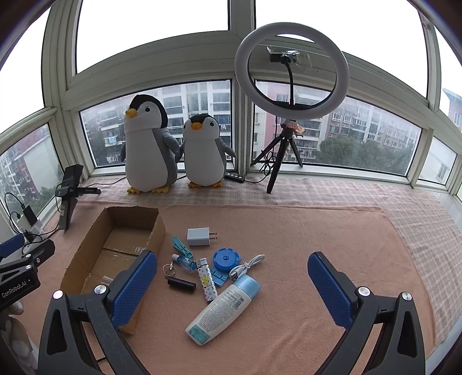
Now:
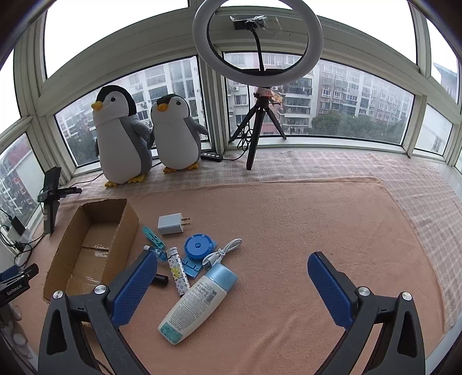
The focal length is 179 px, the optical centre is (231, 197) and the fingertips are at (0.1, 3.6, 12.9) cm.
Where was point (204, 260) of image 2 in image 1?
[231, 271]
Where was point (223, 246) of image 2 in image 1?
[248, 260]
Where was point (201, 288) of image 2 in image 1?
[230, 295]
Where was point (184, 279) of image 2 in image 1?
[212, 286]
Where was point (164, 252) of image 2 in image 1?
[194, 262]
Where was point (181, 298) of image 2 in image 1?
[211, 303]
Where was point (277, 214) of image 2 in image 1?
[294, 235]
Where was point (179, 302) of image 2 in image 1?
[208, 307]
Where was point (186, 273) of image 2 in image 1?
[214, 282]
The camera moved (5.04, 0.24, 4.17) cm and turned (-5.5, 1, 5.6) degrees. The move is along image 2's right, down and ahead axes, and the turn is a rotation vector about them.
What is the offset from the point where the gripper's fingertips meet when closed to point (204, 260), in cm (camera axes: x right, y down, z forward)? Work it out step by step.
In image 1: (231, 271)
Lens distortion: too large to triangulate
Depth ≈ 27.4 cm
Right of the camera ≈ -4.4 cm
Down from the camera ≈ 10.1 cm
From the fingertips = (right, down, depth) - fingertips = (-4.4, 10.1, 27.4) - (0.1, 3.6, 12.9) = (-4.5, 6.5, 14.5) cm
Between the fingers? no
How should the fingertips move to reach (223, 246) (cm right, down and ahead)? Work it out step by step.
In image 1: (248, 260)
Lens distortion: small
Corrected for the turn = (248, 260) rotated by (5.5, -1, -5.6) degrees = (249, 239)
Disparity in x = 249 - 223 = 26 px
Pixels from centre = 249 - 231 = 18 px
Depth = (focal length · move right - pixels from centre · move ahead) / disparity = (179 · 5.04 - 18 · 4.17) / 26 = (902.16 - 75.06) / 26 = 827.1 / 26 = 31.8 cm
Right of the camera ≈ -1.5 cm
Down from the camera ≈ 9.0 cm
From the fingertips = (right, down, depth) - fingertips = (-1.5, 9.0, 31.8) - (0.1, 3.6, 12.9) = (-1.6, 5.4, 18.9) cm
Between the fingers? no
